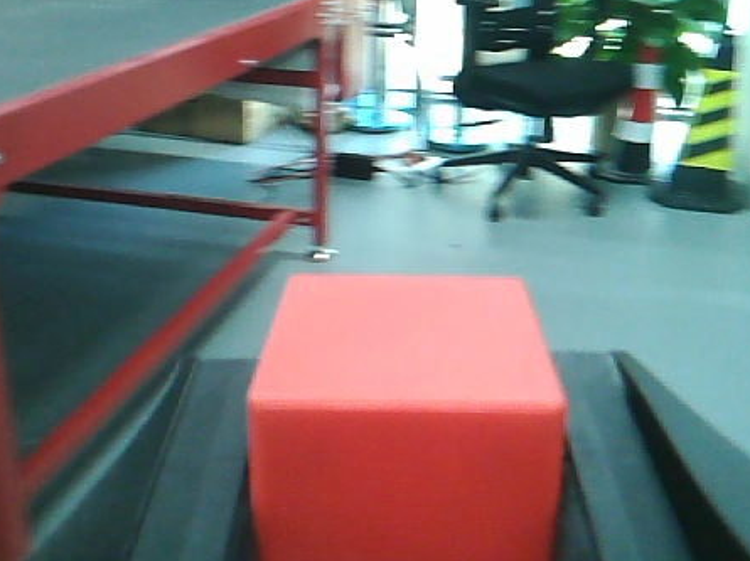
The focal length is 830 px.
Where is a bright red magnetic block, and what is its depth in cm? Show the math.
Position in the image: (407, 403)
Edge pixels: (250, 444), (563, 444)
Span in the image = 563 − 250 = 313 px
Real span ≈ 3.2 cm
Depth = focal length × real span / span in the image = 830 × 3.2 / 313 = 8.5 cm
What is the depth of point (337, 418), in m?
0.084
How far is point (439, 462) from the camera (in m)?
0.087
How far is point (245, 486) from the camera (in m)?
0.087
